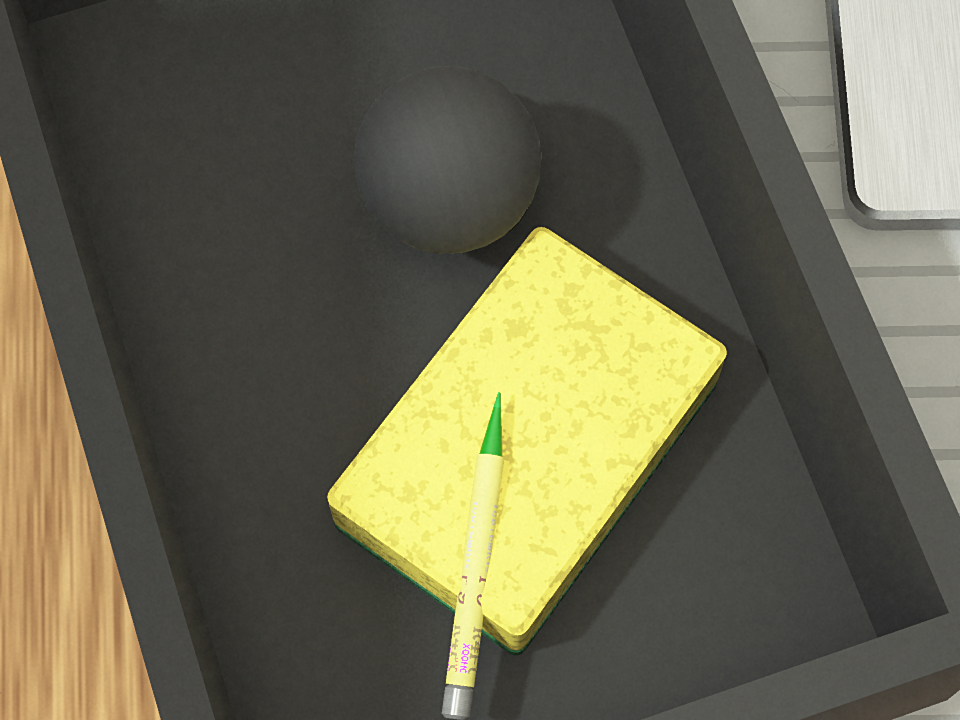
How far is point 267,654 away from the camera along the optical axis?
1.783 feet

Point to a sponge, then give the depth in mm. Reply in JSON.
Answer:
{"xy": [563, 434], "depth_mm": 534}

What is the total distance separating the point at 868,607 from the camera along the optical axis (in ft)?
1.785

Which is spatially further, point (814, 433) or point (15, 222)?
point (15, 222)

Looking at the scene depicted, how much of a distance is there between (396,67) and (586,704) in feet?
0.673

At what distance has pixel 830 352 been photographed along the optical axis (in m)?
0.503

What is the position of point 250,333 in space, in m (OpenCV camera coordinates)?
(-0.068, -0.008, 0.576)

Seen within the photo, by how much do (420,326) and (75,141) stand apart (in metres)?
0.122

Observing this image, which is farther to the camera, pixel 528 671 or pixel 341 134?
pixel 341 134

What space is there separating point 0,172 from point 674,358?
0.217m

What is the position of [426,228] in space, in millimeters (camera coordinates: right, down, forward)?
(-14, -36, 530)

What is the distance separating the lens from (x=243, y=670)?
0.542 m

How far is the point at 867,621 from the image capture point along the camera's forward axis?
1.792ft

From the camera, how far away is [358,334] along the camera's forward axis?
57.6 centimetres

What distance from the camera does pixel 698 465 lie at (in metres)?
0.562

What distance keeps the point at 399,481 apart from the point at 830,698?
0.433ft

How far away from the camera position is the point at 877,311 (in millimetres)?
581

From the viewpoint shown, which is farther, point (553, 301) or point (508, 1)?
point (508, 1)
